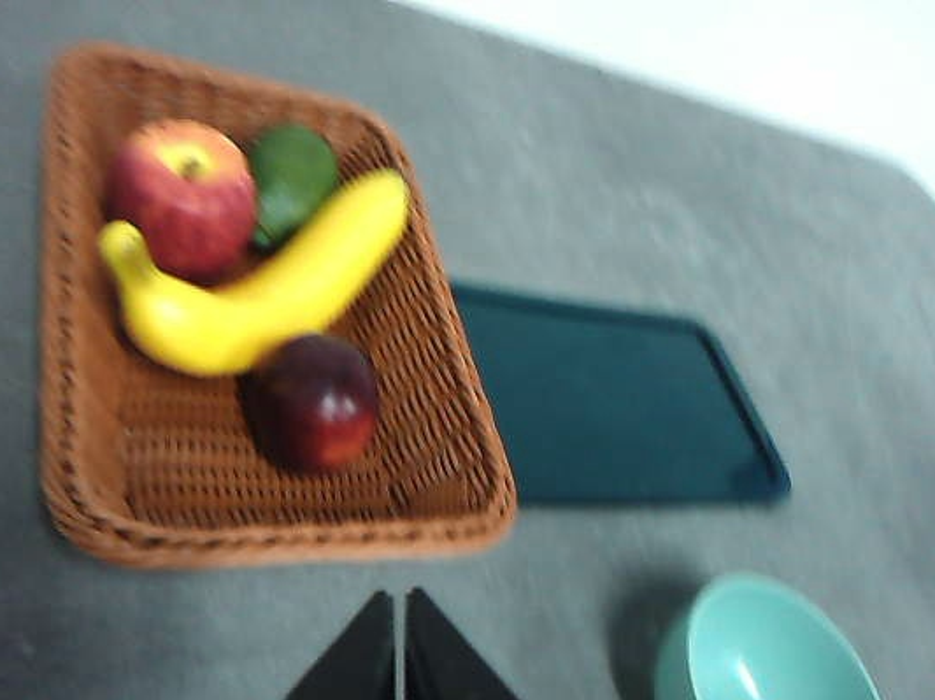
[request] Say whether the plum is left of the gripper. Reply YES or NO.
[reply] YES
[request] If we only count the gripper's forward direction, how far is the plum from the fingertips?
[reply] ~8.5in
[request] Left or right: which way must the jaws travel to line up with the red apple?
[reply] left
[request] Is the wicker basket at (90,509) left or right of the gripper, and by how much?
[reply] left by 4.2in
[request] Identify whether the end effector should move up or down in the wrist image to point at the green fruit.
[reply] up
[request] What distance along the pointing axis separates the jaws from the banana?
[reply] ~10.7in
